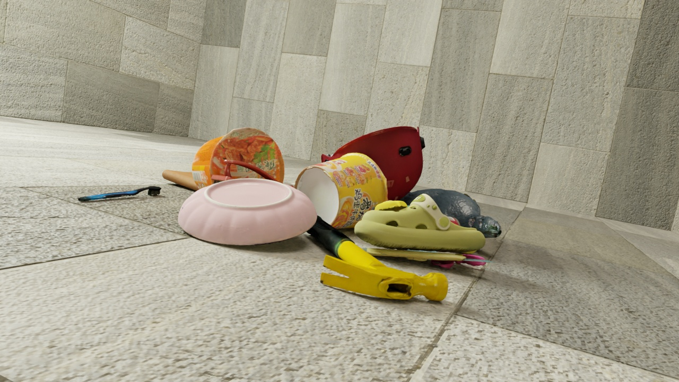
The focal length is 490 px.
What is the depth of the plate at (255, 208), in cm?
68.3
